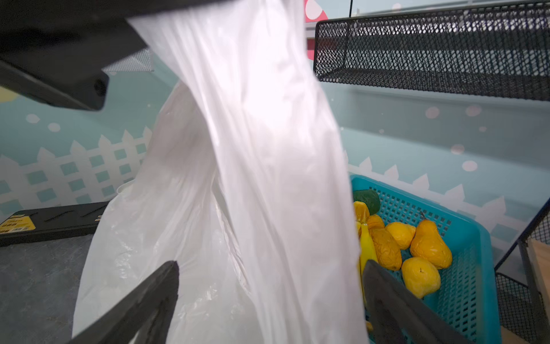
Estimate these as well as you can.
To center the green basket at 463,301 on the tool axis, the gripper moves 28.7 cm to the right and 21.0 cm down.
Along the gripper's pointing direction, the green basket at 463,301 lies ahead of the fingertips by 10.4 cm.
